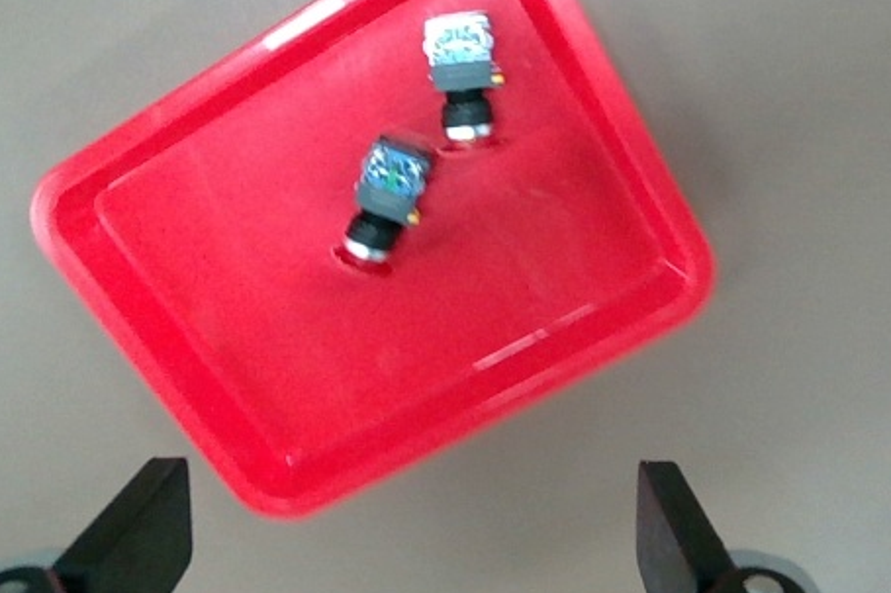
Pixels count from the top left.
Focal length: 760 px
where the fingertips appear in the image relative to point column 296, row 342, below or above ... Below
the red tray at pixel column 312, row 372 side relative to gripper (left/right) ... Left
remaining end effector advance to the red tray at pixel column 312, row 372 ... 30.9 cm
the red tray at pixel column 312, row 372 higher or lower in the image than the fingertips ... Higher
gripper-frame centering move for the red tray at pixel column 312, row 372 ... Left: 8.6 cm, down: 8.1 cm
